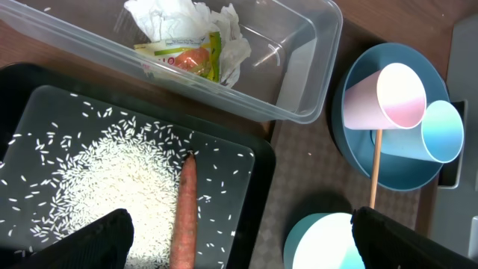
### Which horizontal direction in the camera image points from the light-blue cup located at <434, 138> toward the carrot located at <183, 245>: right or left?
Left

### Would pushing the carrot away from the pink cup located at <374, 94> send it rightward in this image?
No

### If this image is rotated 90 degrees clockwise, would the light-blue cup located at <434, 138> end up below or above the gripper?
Below

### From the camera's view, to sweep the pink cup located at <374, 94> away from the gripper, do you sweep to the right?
Yes

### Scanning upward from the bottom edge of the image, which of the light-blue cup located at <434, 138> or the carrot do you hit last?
The light-blue cup

